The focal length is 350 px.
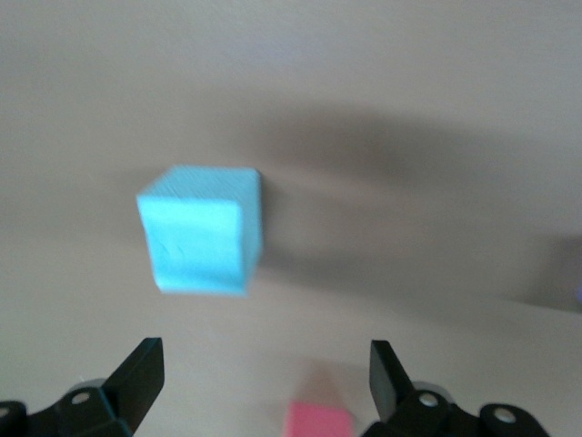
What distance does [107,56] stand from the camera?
0.22 m

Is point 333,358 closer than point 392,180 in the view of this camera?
No

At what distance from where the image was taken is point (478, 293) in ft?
0.92

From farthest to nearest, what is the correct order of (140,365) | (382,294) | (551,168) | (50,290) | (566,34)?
(50,290), (382,294), (551,168), (566,34), (140,365)

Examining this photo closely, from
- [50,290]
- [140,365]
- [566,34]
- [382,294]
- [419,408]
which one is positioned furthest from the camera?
[50,290]

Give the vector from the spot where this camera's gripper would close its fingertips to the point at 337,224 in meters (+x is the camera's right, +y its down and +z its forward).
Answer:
(0.044, -0.056, 0.098)

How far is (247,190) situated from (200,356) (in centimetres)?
19.4

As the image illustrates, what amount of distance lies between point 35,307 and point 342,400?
11.93 inches

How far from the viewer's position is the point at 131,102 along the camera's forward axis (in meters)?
0.23

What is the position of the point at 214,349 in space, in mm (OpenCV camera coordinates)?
(-74, 120, 327)

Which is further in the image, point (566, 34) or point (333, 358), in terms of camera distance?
point (333, 358)

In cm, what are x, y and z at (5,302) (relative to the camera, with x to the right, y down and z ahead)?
(-26.5, 7.6, 32.1)

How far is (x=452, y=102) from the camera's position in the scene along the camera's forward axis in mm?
220

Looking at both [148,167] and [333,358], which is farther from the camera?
[333,358]

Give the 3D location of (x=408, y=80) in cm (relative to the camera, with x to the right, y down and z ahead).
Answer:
(7.1, -8.6, 21.6)

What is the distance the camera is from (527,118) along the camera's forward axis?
0.22 meters

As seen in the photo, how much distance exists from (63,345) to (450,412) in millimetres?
367

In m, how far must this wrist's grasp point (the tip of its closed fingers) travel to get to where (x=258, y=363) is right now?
0.18

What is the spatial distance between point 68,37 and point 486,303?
355mm

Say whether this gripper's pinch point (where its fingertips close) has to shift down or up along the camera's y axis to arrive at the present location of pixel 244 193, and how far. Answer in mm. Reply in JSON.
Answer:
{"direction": "up", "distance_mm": 76}

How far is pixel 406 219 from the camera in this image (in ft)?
0.84

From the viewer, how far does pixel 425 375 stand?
323 mm

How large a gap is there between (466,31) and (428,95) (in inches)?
1.54

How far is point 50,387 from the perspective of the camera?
1.206 ft

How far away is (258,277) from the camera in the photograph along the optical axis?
288mm

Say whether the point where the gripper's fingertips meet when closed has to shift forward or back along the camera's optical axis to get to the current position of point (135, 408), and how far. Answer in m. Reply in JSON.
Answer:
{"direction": "back", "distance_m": 0.041}

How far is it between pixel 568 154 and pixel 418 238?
0.11m
